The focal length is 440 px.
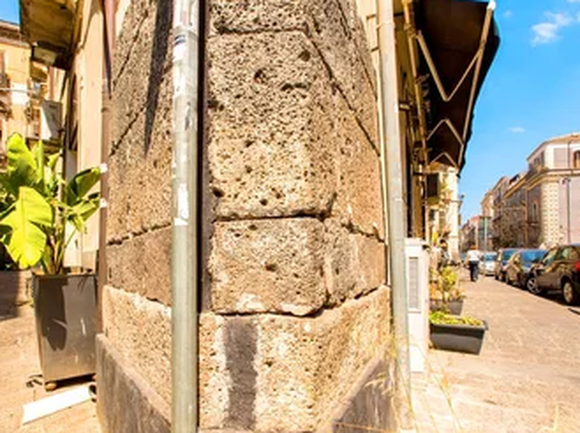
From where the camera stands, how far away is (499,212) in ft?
232

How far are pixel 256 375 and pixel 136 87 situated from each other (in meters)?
1.65

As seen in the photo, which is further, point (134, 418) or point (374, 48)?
point (374, 48)

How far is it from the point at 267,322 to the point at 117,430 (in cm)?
126

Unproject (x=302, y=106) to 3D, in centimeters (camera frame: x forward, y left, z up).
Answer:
(160, -3, 38)

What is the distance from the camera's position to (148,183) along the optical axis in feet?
6.61

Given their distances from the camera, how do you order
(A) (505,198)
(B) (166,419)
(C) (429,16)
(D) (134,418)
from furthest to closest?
(A) (505,198), (C) (429,16), (D) (134,418), (B) (166,419)

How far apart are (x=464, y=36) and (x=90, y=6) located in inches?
188

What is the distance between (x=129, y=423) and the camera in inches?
74.5

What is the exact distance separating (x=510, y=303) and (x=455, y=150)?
12.6 feet

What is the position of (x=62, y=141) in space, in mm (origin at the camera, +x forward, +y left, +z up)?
(9185, 4887, 1559)

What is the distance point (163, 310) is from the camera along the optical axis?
174cm

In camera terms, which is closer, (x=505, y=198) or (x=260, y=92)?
(x=260, y=92)

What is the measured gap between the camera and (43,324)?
3466 mm

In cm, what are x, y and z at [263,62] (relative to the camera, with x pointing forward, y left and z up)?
(164, 11, 54)

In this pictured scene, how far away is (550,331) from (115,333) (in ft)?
21.8

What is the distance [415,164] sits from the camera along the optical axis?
9.31 metres

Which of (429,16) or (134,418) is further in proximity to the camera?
(429,16)

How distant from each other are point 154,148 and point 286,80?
706 mm

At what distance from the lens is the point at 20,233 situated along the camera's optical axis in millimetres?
3253

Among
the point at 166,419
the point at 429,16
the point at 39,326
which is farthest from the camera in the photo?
the point at 429,16

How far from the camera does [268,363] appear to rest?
149cm

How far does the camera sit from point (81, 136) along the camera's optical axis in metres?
6.24
